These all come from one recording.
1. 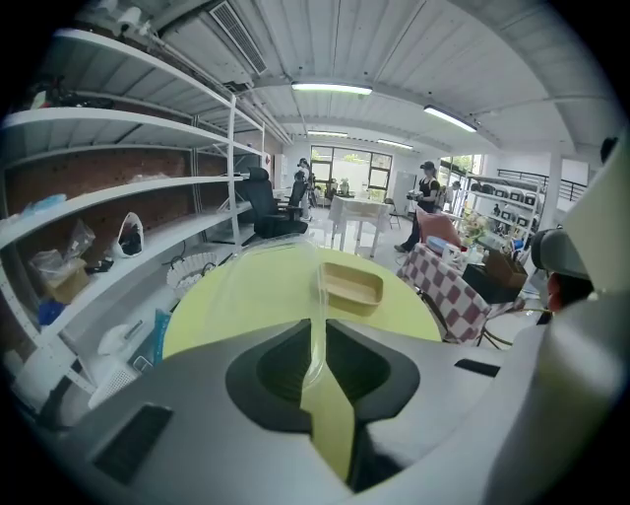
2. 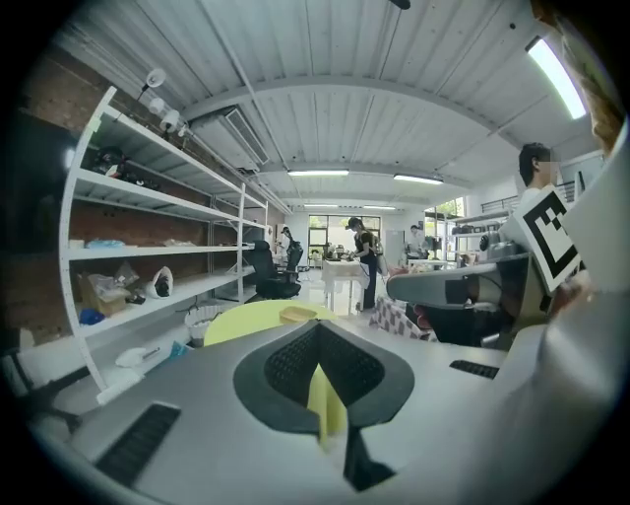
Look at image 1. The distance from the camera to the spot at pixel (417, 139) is 3.57 metres.
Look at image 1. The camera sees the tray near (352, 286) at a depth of 0.38 metres.
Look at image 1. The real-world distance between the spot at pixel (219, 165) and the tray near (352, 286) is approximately 2.81 metres.
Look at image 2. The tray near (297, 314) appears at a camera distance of 0.71 metres.
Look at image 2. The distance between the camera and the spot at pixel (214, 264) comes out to 2.33 metres.
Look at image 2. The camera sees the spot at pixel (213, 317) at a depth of 1.33 metres.
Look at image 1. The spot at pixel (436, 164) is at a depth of 4.81 metres.
